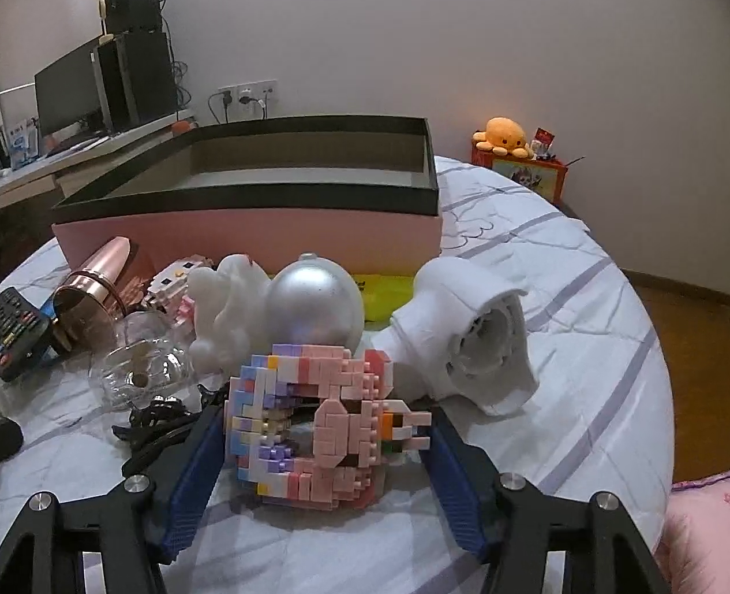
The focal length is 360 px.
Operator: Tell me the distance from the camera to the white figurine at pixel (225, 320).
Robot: 12.0cm
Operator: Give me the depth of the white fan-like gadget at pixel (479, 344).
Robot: 12.6cm
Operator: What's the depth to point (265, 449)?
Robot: 9.3cm
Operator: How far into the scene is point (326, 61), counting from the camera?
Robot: 108.2cm
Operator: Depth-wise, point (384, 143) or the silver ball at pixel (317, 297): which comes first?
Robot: The silver ball at pixel (317, 297)
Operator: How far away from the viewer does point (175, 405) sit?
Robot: 11.5cm
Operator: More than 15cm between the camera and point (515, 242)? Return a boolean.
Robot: True
